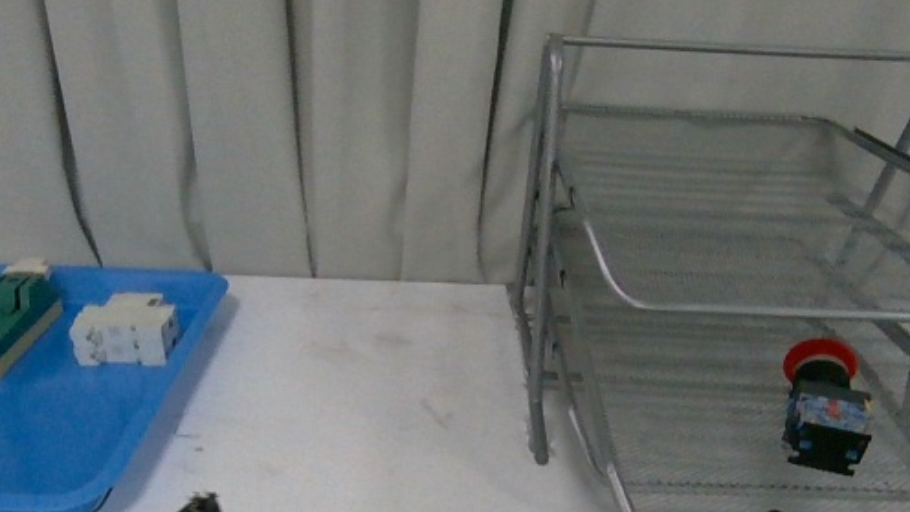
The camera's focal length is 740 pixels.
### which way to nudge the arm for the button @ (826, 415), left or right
right

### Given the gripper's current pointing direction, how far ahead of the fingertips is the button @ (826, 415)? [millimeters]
231

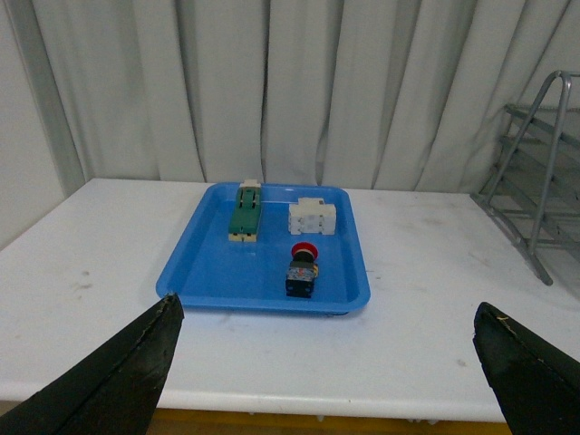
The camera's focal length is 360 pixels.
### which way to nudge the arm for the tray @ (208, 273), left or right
left

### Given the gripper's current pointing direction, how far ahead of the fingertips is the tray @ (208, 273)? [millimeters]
330

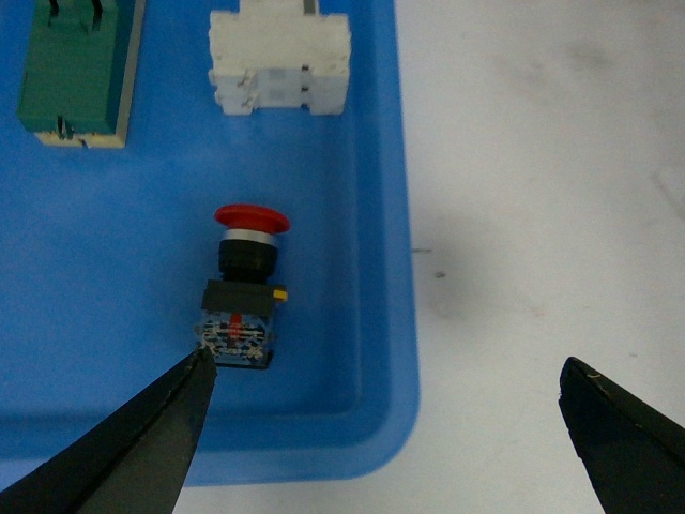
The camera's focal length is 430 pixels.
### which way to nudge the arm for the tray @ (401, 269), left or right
right

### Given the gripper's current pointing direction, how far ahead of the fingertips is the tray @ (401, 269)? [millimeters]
106

